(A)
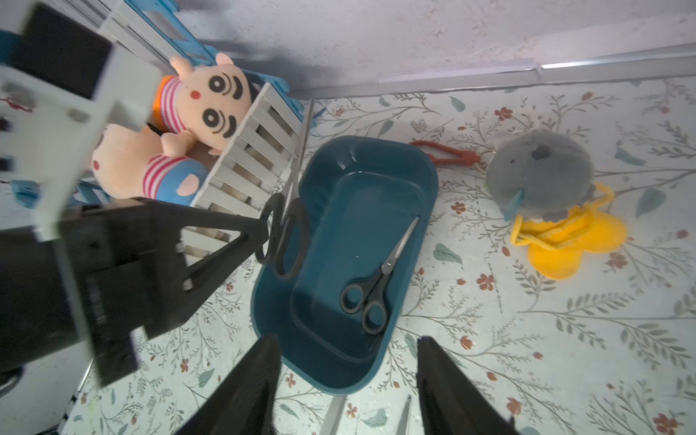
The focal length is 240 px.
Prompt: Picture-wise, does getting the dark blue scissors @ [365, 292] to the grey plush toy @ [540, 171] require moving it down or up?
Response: up

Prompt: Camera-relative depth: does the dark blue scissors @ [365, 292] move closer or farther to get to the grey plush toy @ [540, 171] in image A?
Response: closer

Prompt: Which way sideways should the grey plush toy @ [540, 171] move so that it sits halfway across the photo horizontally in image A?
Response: left

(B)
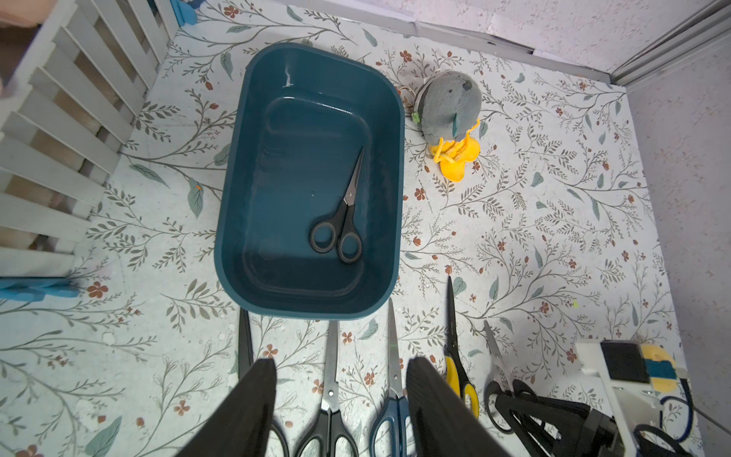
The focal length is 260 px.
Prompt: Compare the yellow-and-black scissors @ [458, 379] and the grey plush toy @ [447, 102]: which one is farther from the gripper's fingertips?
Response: grey plush toy

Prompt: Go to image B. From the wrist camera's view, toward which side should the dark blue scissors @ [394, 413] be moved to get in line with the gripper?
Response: left

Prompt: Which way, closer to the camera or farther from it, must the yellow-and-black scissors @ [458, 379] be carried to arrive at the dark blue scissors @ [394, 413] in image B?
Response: farther

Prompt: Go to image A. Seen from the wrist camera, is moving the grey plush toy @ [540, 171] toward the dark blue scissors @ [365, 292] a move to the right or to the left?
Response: left

